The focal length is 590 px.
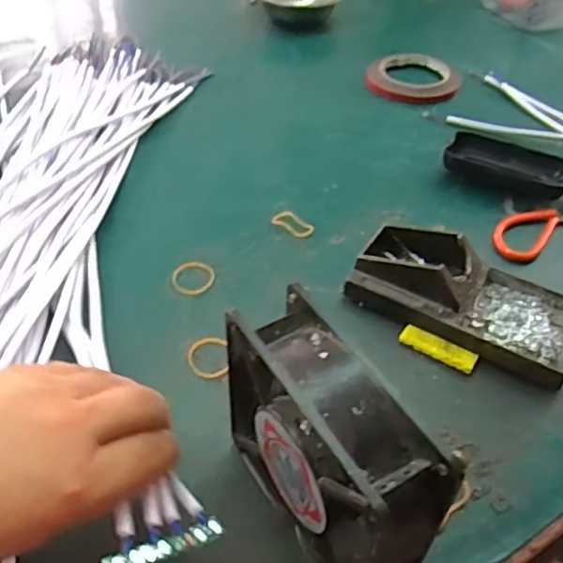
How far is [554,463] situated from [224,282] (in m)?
0.255

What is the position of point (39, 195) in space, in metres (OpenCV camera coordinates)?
(-0.198, -0.070, 0.487)

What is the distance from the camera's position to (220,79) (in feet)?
2.290

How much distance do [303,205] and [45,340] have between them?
248mm

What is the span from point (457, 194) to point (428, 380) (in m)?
0.227

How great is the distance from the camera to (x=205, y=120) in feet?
2.058

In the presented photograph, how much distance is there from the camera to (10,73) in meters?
0.679

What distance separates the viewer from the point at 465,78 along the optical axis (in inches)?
28.06

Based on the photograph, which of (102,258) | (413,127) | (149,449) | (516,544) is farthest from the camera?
(413,127)

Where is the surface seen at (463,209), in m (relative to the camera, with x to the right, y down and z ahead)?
(0.163, -0.064, 0.534)

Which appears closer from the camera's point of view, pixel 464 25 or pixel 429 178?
pixel 429 178

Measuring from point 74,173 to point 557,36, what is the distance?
0.717 metres

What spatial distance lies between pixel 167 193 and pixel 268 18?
442 millimetres

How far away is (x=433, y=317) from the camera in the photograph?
413 mm

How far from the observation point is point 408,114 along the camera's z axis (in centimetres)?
65.6

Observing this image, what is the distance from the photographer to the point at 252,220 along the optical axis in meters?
0.510

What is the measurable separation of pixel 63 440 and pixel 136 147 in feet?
1.307

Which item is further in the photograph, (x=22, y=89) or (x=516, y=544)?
(x=22, y=89)

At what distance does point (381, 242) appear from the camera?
18.07 inches

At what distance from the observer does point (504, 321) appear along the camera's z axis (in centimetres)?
42.5

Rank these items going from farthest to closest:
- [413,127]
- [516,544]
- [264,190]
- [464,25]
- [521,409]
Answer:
[464,25] > [413,127] > [264,190] > [521,409] > [516,544]

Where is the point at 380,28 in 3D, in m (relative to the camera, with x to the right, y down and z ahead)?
(0.143, -0.365, 0.858)
